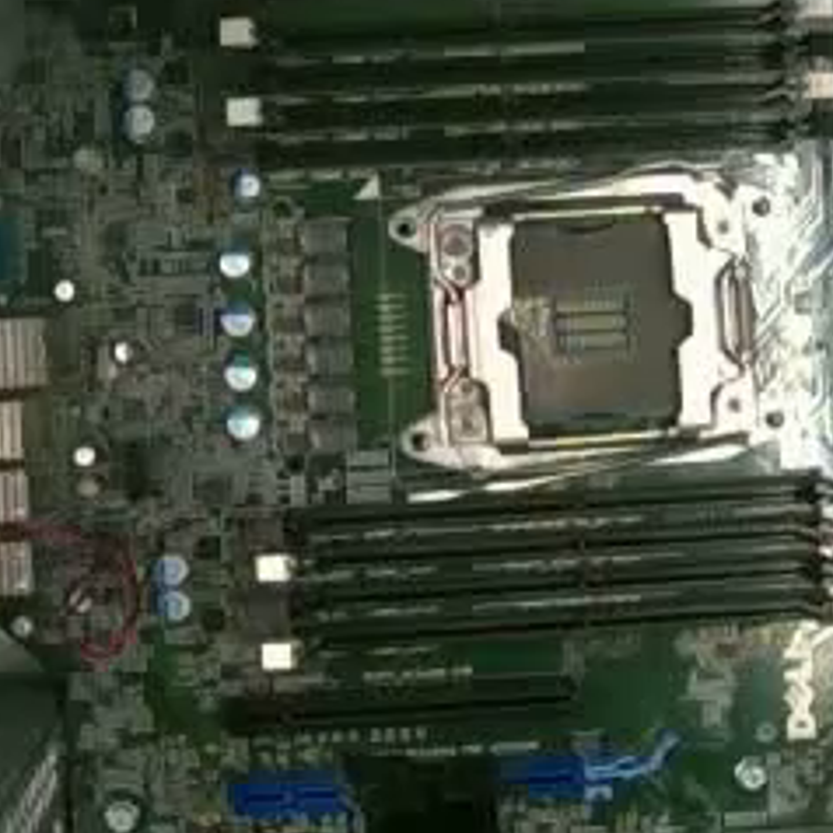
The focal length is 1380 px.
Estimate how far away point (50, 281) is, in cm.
35.7
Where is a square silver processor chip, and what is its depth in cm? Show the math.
Position in the image: (596, 299)
Edges: (434, 336), (754, 301)
Span in the image = sqrt((754 - 434)^2 + (336 - 301)^2) = 322 px
Physical span ≈ 8.4 cm
Depth = focal length * physical span / span in the image = 1380 * 8.4 / 322 = 36.0 cm
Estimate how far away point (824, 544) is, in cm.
35.7
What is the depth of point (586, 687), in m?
0.36
